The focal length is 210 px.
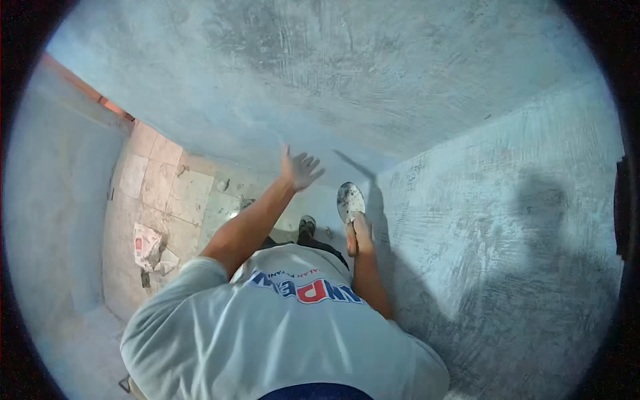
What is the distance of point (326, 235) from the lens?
1381mm

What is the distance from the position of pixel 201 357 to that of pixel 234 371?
36mm

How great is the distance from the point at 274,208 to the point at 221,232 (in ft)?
0.458

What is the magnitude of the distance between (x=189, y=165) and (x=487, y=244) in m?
1.700

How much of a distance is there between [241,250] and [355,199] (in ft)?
1.376

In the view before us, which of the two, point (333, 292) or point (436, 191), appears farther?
point (436, 191)

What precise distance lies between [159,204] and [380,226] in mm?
1551

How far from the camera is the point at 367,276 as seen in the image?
0.516 m

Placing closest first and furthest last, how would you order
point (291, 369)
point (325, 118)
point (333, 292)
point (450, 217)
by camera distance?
point (291, 369), point (333, 292), point (450, 217), point (325, 118)

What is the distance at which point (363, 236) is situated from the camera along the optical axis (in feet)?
1.856

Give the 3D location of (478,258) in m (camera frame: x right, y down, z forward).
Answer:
(0.272, 0.085, 0.261)

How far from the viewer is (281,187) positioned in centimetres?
47.2

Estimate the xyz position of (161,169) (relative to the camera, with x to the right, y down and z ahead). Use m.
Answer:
(-1.236, -0.309, 1.252)

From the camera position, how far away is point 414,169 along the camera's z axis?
0.568 metres

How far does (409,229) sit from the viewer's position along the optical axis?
0.523 meters

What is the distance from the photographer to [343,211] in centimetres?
70.3

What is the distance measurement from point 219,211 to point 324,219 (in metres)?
0.762

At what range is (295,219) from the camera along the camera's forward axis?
140.1cm

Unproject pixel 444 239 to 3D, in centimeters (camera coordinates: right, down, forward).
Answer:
(26.7, 6.5, 37.0)

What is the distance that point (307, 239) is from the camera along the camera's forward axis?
138.1cm

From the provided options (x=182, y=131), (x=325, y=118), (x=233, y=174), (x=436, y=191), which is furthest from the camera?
(x=233, y=174)

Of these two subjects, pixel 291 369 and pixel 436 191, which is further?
pixel 436 191
